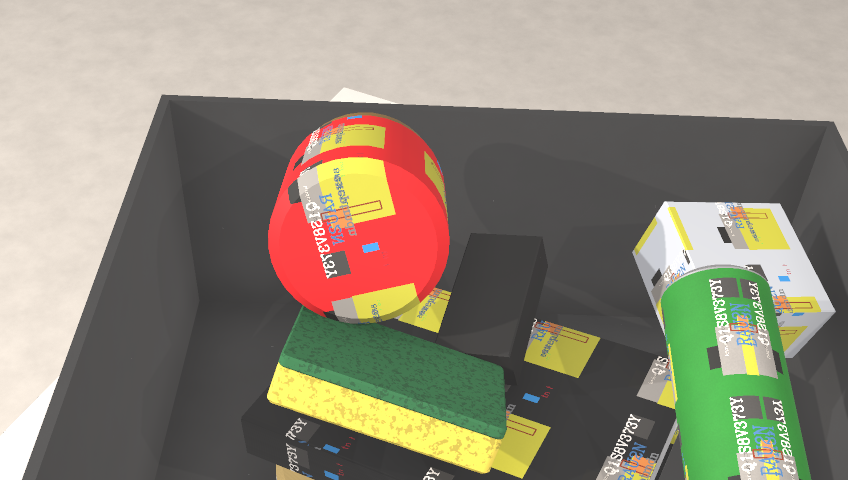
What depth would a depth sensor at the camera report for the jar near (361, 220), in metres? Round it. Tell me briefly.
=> Estimated at 0.50 metres.
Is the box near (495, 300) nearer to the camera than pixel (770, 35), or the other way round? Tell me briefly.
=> The box near (495, 300).
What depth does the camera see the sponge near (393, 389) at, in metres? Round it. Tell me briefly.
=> 0.48 metres.
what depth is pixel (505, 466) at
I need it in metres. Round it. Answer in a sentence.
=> It's 0.52 metres away.
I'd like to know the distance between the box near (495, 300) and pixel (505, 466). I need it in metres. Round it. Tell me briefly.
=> Approximately 0.09 metres.
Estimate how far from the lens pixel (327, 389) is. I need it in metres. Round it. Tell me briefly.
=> Somewhere near 0.47 metres.
